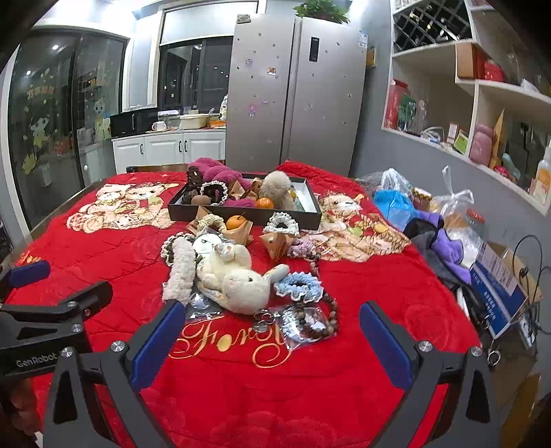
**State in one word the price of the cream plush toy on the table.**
Unknown

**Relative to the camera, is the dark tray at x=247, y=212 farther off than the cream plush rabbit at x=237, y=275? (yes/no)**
yes

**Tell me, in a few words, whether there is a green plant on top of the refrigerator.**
Yes, there is.

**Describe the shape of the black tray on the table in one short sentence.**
The black tray is rectangular.

